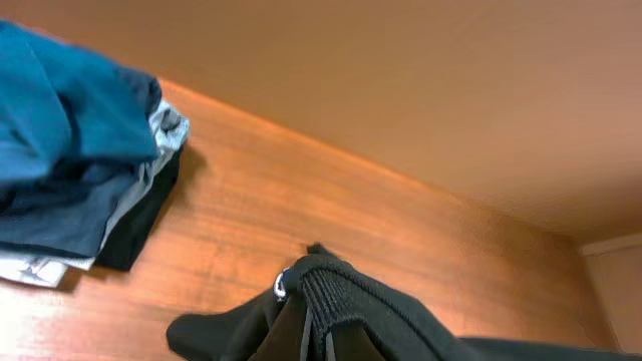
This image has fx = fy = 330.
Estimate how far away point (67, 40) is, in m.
0.56
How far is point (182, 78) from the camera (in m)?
0.60
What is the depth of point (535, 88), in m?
0.51
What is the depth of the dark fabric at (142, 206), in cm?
43.3
